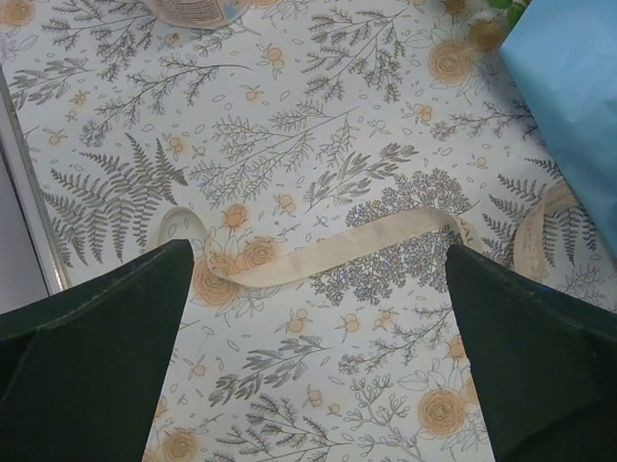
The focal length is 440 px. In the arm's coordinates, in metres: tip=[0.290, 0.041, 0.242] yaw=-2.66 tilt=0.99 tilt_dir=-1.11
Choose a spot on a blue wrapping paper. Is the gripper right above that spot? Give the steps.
Blue wrapping paper: pixel (572, 58)
Going straight down, the gripper lands at: (315, 249)
Gap right in the image ≈ 0.194 m
Gap up in the image ≈ 0.145 m
Image right, in the arm's axes = (cos(yaw), sin(yaw)) = (cos(-2.66), sin(-2.66)) = (-0.886, -0.463)
Image up, in the arm's axes = (-sin(yaw), cos(yaw)) = (0.463, -0.886)
Move = gap right · image right + gap up · image up = 0.194 · (-0.886, -0.463) + 0.145 · (0.463, -0.886) = (-0.105, -0.218) m
New position = tip + move = (0.290, 0.041) + (-0.105, -0.218) = (0.185, -0.177) m
Distance to move = √((-0.105)² + (-0.218)²) = 0.242 m
Lined up (within 0.02 m)? 0.242 ≥ 0.02, so no
